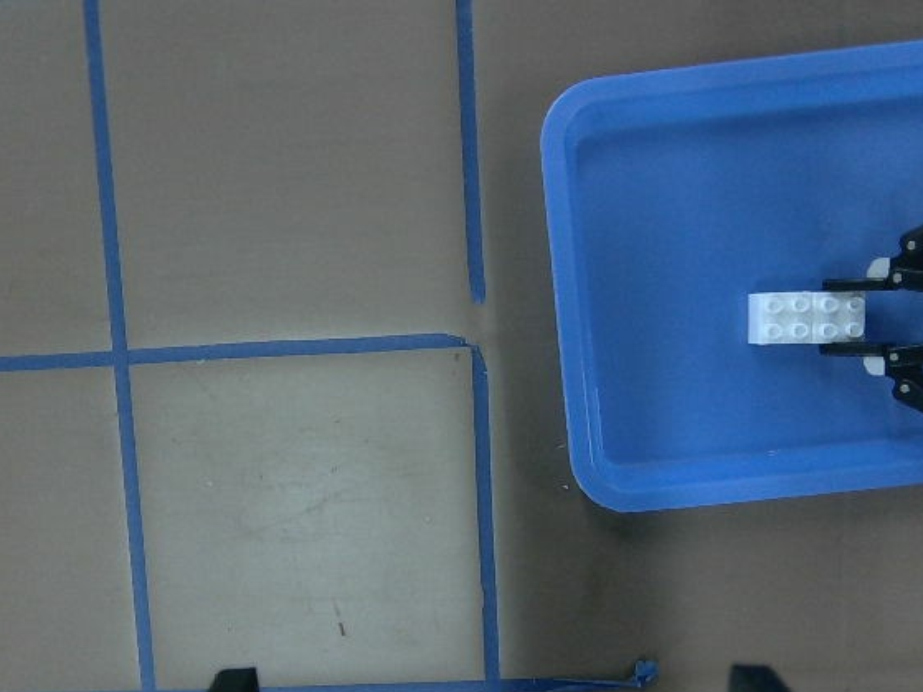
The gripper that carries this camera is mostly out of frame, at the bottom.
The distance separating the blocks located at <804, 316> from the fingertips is 39.9 cm.
